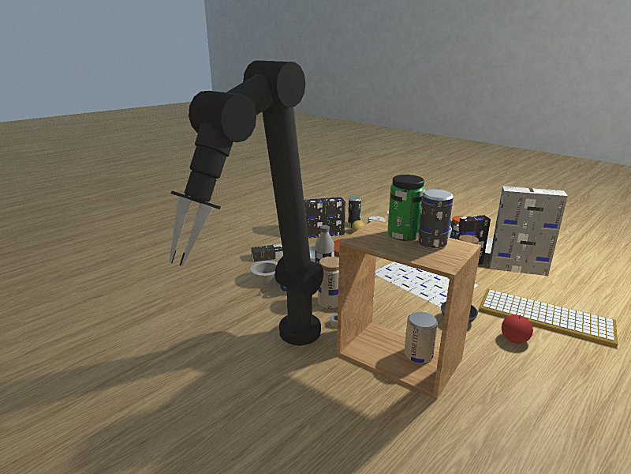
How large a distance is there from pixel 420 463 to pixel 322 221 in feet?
3.597

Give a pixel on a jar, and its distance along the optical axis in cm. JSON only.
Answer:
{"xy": [329, 283], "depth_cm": 132.6}

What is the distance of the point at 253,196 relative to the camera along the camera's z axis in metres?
2.332

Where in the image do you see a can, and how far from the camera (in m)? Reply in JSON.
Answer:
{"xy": [420, 336], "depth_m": 1.090}

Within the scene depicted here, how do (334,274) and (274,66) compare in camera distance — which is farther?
(334,274)

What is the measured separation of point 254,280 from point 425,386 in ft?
2.194

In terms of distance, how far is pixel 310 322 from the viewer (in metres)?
1.220

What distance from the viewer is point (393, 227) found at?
1.039 meters

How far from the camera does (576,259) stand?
5.489 ft

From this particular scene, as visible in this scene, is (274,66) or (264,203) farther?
(264,203)

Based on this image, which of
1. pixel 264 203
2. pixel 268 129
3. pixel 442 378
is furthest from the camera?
pixel 264 203

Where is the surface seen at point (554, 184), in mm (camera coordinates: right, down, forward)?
(1350, -297, 2523)

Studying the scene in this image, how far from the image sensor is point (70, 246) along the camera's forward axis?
1.771 m

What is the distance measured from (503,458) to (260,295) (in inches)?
32.24

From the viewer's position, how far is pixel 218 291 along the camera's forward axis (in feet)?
4.803

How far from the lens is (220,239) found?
1.834 m

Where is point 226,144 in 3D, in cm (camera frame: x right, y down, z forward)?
(-16.8, -17.6, 84.5)

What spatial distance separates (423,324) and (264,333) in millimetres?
442

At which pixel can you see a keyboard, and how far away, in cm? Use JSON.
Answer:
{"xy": [552, 317], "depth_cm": 129.9}

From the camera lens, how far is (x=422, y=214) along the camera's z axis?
0.989m
